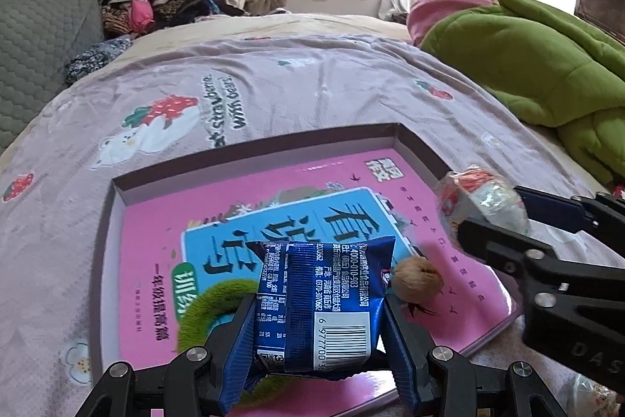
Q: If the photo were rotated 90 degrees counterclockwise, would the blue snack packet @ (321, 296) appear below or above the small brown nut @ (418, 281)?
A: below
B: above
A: A
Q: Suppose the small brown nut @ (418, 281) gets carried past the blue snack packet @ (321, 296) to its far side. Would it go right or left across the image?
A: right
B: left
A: B
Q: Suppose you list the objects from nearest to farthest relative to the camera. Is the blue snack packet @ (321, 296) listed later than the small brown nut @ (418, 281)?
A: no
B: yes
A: A
